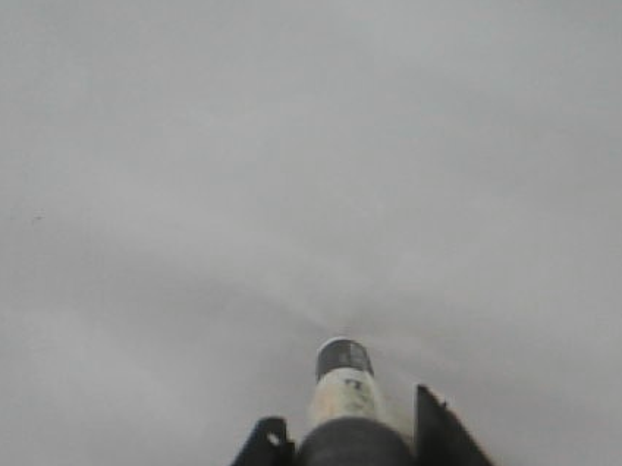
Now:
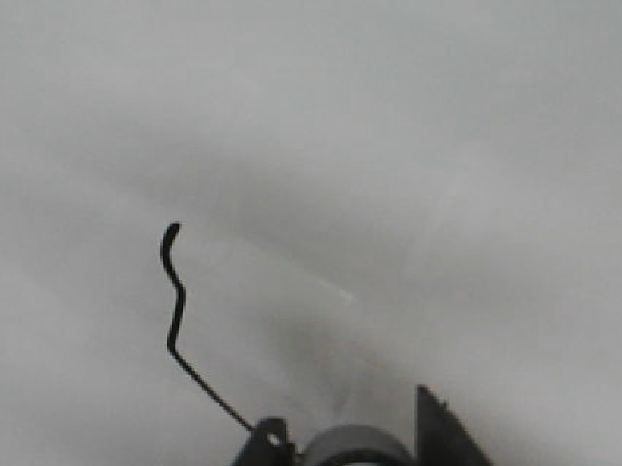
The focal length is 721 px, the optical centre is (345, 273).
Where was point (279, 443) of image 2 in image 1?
on the gripper
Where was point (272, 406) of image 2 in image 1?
out of view
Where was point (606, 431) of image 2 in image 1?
out of view
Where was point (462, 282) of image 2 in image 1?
[594, 404]
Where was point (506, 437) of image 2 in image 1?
out of view
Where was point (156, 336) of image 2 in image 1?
hidden
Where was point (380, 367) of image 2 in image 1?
out of view
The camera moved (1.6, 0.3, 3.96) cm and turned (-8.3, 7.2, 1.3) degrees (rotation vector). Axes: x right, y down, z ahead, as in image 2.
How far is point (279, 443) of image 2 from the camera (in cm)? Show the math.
In image 1: it moves with the camera, so can't triangulate
Depth by eye ≈ 10.2 cm
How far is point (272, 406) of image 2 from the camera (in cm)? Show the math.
In image 1: out of view, so can't triangulate
Depth by eye ≈ 22.0 cm
